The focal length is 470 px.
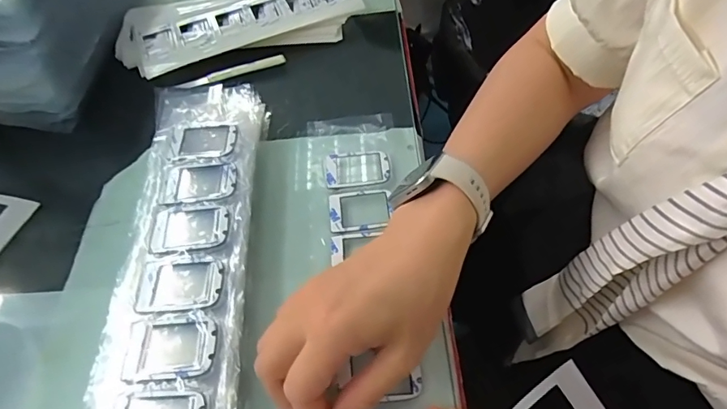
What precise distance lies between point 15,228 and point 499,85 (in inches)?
15.51

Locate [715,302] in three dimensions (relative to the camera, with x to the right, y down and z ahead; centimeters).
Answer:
(17.6, 4.9, 23.6)

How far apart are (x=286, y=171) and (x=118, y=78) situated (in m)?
0.220

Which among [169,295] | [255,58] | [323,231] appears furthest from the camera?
[255,58]

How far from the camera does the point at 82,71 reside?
0.452 m

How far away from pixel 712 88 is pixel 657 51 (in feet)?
0.118

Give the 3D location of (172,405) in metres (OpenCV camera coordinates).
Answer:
(-0.104, 0.109, 0.255)

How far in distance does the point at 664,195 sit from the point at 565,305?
4.42 inches

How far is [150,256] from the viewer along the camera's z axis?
311 mm

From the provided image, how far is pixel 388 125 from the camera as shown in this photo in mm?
419

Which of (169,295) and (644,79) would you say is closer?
(644,79)

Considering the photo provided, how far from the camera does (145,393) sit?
25.9 centimetres

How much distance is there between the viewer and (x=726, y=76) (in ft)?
0.715

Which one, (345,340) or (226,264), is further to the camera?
(226,264)

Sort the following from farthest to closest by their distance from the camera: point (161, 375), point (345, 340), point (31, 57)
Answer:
point (31, 57) → point (161, 375) → point (345, 340)

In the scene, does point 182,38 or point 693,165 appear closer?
point 693,165

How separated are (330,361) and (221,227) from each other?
5.33 inches

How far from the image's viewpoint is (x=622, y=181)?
286 mm

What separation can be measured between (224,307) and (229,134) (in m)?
0.148

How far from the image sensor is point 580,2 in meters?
0.314

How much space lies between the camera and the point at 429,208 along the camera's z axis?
10.75 inches

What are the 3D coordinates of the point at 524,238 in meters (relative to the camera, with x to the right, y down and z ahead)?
(0.157, 0.034, 0.460)

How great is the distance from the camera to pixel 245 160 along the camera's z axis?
362mm
